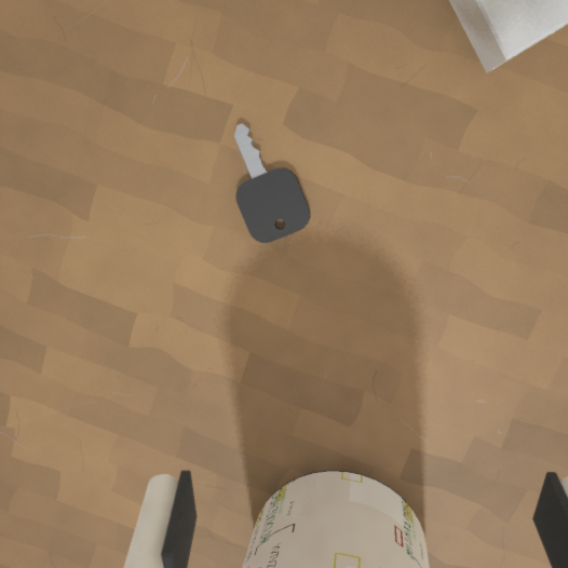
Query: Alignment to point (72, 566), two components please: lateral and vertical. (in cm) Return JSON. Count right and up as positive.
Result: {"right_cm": -12, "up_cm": -16}
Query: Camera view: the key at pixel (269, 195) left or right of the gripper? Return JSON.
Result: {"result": "left"}
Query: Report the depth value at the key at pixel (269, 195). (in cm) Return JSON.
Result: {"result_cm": 22}
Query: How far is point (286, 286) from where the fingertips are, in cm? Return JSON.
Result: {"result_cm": 13}
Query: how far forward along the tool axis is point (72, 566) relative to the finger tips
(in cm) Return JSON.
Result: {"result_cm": 9}
